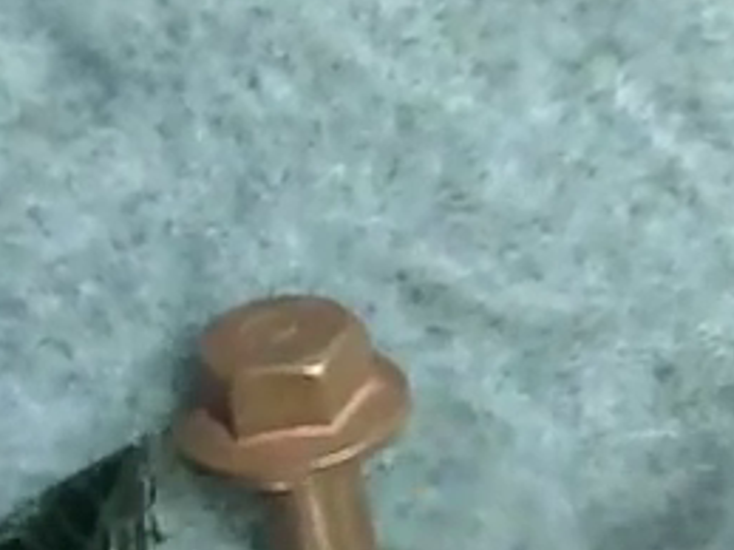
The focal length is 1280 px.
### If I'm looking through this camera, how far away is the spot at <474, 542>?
13.2 cm

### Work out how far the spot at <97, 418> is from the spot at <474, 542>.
4.1 cm

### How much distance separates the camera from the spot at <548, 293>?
12.7 cm

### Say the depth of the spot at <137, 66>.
10.8 cm

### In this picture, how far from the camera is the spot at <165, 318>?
11.5 cm

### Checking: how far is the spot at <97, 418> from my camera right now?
11.6 cm

